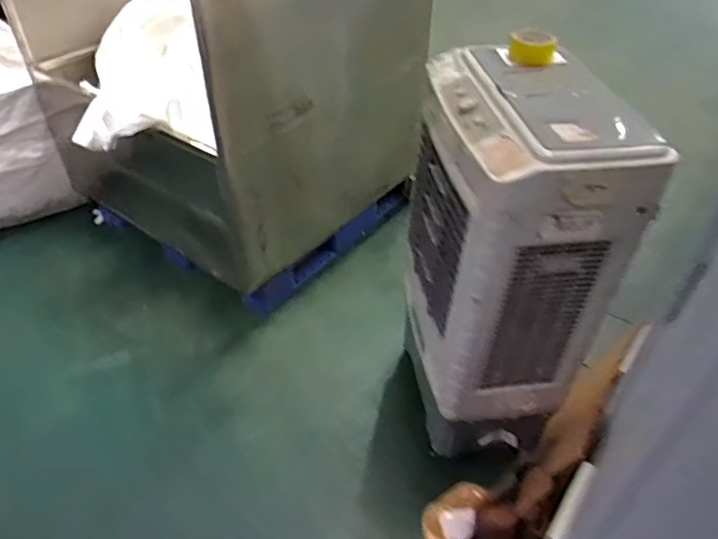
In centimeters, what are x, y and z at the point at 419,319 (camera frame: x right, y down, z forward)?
(18.7, 15.6, 174.0)

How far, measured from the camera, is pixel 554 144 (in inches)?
42.04

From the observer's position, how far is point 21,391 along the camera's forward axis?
1.80 meters

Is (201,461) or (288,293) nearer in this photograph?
(201,461)

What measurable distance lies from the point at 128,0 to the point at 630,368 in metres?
2.45

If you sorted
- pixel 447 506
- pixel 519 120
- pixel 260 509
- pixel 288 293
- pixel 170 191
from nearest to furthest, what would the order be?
pixel 519 120 < pixel 447 506 < pixel 260 509 < pixel 170 191 < pixel 288 293

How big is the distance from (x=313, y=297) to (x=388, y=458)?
84.2 cm

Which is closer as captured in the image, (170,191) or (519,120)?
(519,120)

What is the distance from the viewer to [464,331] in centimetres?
132.6

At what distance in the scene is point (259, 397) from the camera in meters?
1.89

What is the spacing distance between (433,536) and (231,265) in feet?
4.00

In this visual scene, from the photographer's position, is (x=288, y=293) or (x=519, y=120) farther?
(x=288, y=293)

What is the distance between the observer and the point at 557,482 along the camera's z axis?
1203 millimetres

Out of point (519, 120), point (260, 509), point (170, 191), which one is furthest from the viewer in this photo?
point (170, 191)

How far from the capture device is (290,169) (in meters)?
2.12

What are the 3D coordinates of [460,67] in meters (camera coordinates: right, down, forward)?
(0.246, -0.489, 1.355)

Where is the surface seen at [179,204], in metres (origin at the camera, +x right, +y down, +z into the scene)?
(-0.651, -0.238, 2.035)

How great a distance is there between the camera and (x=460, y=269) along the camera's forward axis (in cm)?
123.3

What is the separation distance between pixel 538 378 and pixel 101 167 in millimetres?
1799

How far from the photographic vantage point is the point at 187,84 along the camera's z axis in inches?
72.07

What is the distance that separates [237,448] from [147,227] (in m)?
1.02

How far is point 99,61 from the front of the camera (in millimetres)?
2405

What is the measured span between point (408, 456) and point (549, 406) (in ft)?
1.50
